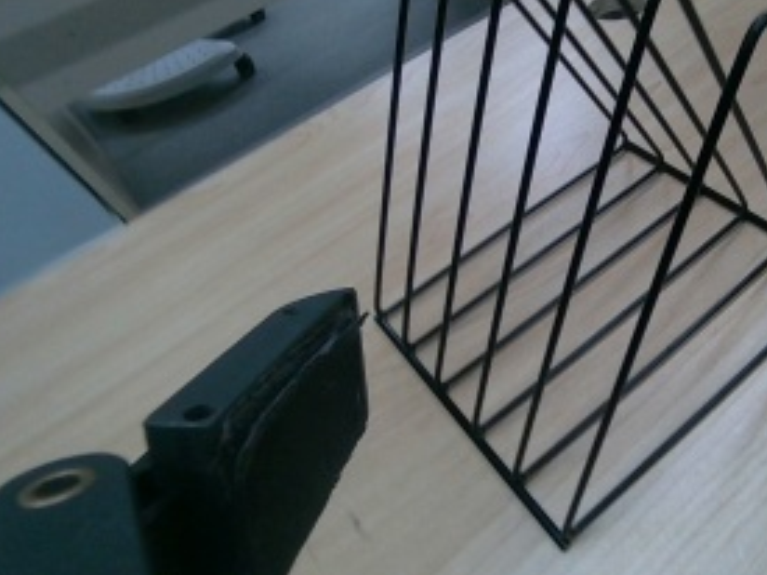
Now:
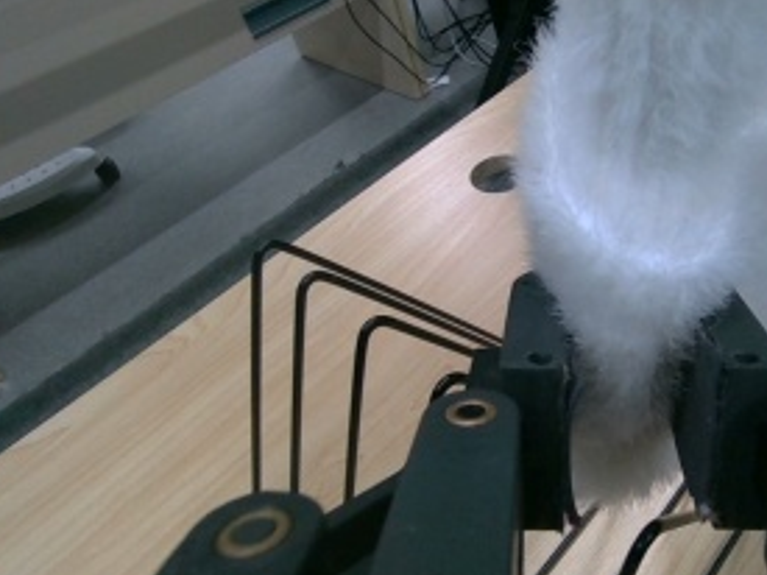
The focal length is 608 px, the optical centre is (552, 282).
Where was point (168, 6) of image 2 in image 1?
out of view
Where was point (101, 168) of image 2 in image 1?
[240, 62]
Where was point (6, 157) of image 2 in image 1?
[168, 31]
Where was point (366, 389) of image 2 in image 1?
[483, 165]
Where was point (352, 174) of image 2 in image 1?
hidden
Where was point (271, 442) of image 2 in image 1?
[396, 200]
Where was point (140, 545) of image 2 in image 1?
[285, 264]
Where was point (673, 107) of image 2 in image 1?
out of view
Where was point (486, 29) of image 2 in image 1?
out of view
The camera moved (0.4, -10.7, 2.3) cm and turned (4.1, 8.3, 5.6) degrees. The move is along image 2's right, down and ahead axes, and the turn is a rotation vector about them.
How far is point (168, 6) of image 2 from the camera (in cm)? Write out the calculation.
In image 1: out of view, so can't triangulate
Depth ≈ 114.6 cm
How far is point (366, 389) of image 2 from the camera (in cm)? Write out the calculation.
In image 1: (483, 165)
Lens distortion: small
Corrected for the turn = (483, 165) rotated by (-4.1, -8.3, -5.6) degrees = (384, 219)
Disparity in y = 219 - 389 = -170 px
Pixels from centre = 219 - 282 = -63 px
Depth = (focal length * move down - pixels from centre * move ahead) / disparity = (608 * (-10.7) - (-63) * 2.3) / (-170) = (-6505.6 - (-144.9)) / (-170) = -6360.7 / (-170) = 37.4 cm
